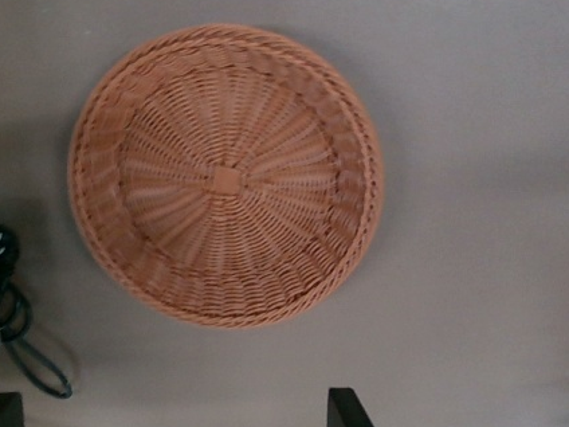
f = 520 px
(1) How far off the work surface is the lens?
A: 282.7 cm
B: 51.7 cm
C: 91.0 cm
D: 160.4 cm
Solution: B
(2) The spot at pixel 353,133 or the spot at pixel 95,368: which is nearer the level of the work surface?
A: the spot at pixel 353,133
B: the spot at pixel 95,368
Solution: B
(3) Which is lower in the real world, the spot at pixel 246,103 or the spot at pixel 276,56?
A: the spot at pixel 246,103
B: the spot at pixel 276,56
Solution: A
